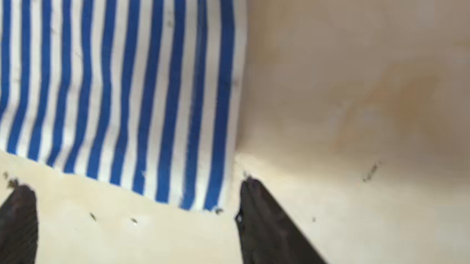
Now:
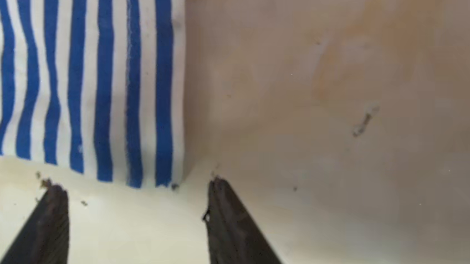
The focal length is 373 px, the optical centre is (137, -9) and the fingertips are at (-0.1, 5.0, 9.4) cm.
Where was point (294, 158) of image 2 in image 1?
[316, 194]
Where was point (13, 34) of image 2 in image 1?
[92, 74]
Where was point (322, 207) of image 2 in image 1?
[335, 236]
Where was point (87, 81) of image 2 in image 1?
[155, 119]
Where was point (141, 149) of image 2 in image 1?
[196, 178]
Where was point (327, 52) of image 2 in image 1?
[346, 114]
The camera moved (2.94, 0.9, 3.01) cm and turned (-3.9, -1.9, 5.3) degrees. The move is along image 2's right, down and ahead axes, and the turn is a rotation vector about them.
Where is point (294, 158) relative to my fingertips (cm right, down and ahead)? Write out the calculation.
Same point in image 1: (316, 194)
Lens distortion: small
With the camera's turn undone = (316, 194) rotated by (3.9, 1.9, -5.3) degrees = (342, 148)
Parallax in x = 342 - 294 = 48 px
Pixels from centre = 342 - 137 = 205 px
Depth = (focal length * move right - pixels from centre * move ahead) / parallax = (373 * 2.94 - 205 * 3.01) / 48 = (1096.62 - 617.05) / 48 = 479.57 / 48 = 10.0 cm
Right of the camera: about 4.3 cm
Down from the camera: about 4.2 cm
From the fingertips = (right, down, depth) - fingertips = (4.3, 4.2, 10.0) - (-0.1, 5.0, 9.4) = (4.4, -0.8, 0.6) cm
Between the fingers? maybe
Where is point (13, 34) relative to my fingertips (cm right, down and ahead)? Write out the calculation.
Same point in image 1: (92, 74)
Lens distortion: small
With the camera's turn undone = (92, 74) rotated by (3.9, 1.9, -5.3) degrees = (112, 51)
Parallax in x = 112 - 13 = 99 px
Pixels from centre = 112 - 137 = -25 px
Depth = (focal length * move right - pixels from centre * move ahead) / parallax = (373 * 2.94 - (-25) * 3.01) / 99 = (1096.62 - (-75.25)) / 99 = 1171.87 / 99 = 11.8 cm
Right of the camera = (x - centre x) * depth / focal length = (13 - 137) * 11.8 / 373 = -3.9 cm
Down from the camera = (y - centre y) * depth / focal length = (34 - (-9)) * 11.8 / 373 = 1.4 cm
From the fingertips = (right, down, depth) - fingertips = (-3.9, 1.4, 11.8) - (-0.1, 5.0, 9.4) = (-3.8, -3.6, 2.4) cm
Between the fingers? no
